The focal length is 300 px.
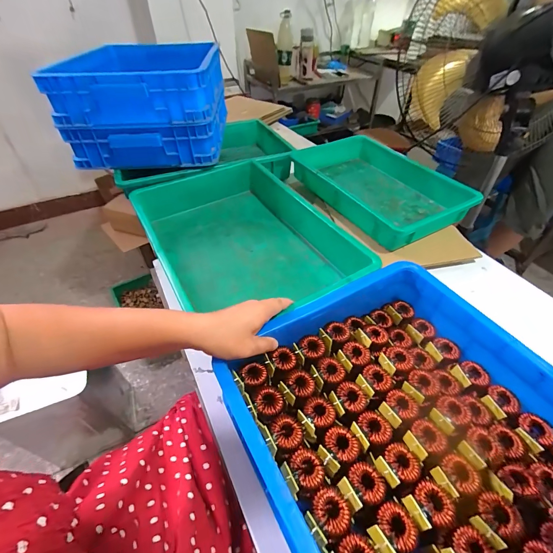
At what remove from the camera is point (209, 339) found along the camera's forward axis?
1.035ft

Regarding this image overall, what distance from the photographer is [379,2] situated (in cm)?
181.3

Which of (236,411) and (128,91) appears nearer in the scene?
(236,411)

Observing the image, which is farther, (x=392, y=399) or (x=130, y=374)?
(x=130, y=374)

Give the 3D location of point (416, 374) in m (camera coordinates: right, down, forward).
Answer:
(0.169, 0.119, 0.363)

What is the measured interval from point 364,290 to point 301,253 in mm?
183

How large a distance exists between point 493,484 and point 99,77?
82.0cm

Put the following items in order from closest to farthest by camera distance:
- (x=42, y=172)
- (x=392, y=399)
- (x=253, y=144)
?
(x=392, y=399)
(x=253, y=144)
(x=42, y=172)

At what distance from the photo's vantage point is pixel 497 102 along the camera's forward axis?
2.350 ft

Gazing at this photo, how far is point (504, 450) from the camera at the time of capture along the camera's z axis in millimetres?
320

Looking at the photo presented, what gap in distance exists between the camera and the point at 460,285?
552 millimetres

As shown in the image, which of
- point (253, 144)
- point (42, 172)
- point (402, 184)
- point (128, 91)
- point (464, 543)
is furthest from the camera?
point (42, 172)

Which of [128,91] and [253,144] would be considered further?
[253,144]

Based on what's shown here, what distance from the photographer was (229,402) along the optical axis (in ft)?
0.974

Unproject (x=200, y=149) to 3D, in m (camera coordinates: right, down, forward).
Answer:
(-0.166, -0.277, 0.650)

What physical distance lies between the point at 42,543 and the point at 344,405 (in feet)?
0.900

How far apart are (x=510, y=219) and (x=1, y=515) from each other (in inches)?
58.82

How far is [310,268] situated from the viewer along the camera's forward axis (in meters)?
0.555

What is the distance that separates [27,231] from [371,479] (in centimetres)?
213.8

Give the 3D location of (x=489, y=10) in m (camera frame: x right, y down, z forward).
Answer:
(0.451, -0.561, 0.631)

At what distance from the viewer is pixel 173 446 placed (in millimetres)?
459

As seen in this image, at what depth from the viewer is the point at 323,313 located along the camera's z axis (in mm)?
404

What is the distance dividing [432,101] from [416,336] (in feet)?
2.094
